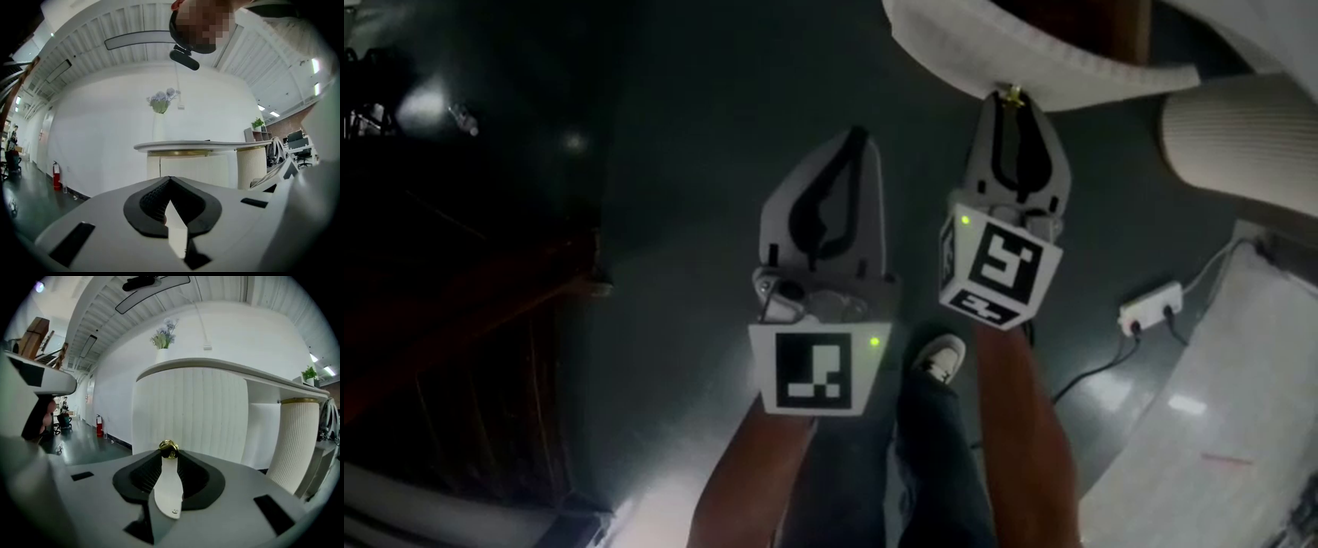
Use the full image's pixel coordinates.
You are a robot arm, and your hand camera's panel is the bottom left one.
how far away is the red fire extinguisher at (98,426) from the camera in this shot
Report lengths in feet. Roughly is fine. 5 feet
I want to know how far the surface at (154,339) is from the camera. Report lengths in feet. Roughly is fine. 1 foot
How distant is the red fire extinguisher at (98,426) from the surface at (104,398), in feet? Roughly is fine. 2 feet
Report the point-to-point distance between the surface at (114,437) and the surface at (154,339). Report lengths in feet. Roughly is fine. 5 feet
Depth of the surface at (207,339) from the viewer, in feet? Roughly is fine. 2 feet
